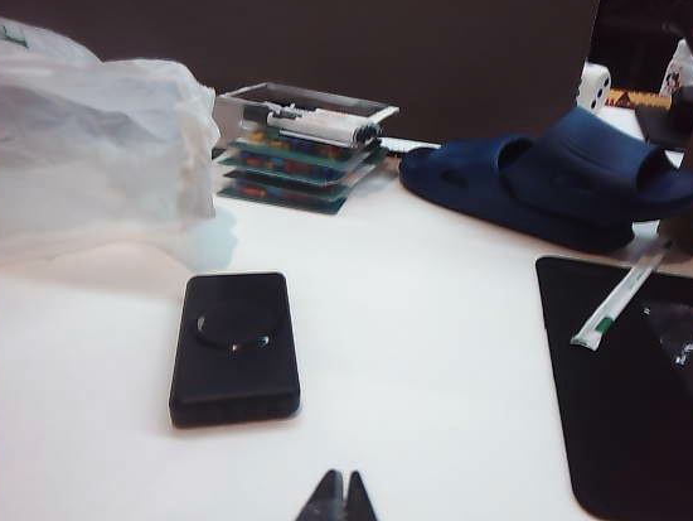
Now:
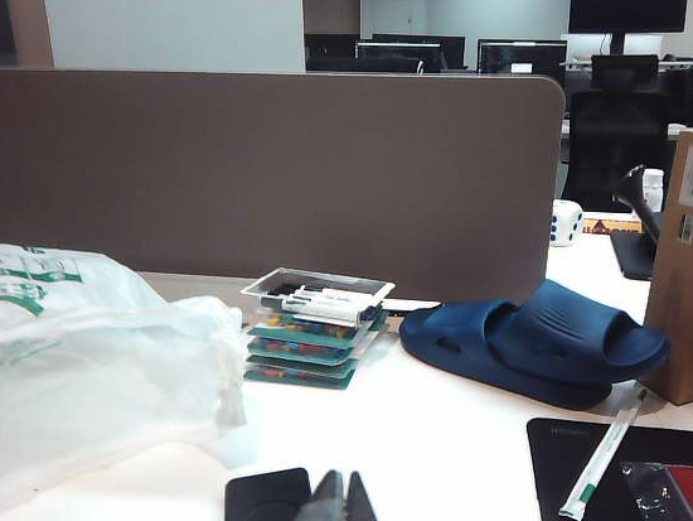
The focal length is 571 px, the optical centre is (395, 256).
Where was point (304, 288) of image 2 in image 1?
[294, 106]
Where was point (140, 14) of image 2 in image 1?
out of view
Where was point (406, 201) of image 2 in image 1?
[420, 15]
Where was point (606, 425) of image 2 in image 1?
[626, 269]
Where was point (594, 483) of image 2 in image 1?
[612, 317]
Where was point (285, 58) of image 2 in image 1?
out of view
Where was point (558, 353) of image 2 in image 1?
[582, 187]
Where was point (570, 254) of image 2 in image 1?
hidden
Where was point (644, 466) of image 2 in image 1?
[669, 307]
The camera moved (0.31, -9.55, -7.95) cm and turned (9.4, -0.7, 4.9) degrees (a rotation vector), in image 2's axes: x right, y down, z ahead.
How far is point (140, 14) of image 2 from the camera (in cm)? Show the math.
Match in image 1: out of view, so can't triangulate
Depth by eye ≈ 210.9 cm
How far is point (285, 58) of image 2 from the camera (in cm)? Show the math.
Match in image 1: out of view, so can't triangulate
Depth by eye ≈ 253.3 cm
